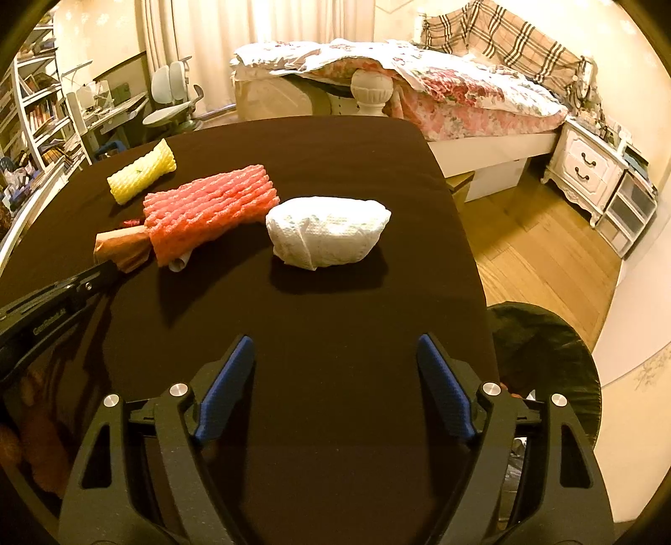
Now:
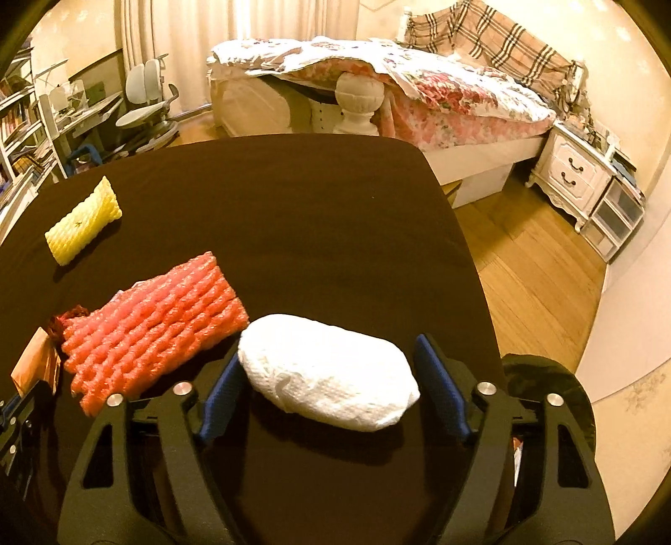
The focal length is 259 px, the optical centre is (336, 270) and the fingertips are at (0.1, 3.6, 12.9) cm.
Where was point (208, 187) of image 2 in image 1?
[248, 149]
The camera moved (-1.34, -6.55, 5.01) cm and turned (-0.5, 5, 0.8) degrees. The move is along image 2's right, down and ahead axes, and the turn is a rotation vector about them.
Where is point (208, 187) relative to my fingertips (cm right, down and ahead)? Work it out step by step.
Same point in image 1: (248, 149)
Lens distortion: too large to triangulate
Estimated depth: about 19.7 cm
Right of the camera: about -11.1 cm
Down from the camera: about -7.2 cm
From the fingertips = (right, down, depth) - fingertips = (-11.1, -7.2, 19.7) - (0.1, 3.6, 12.9) = (-11.2, -10.8, 6.8) cm
Between the fingers? no
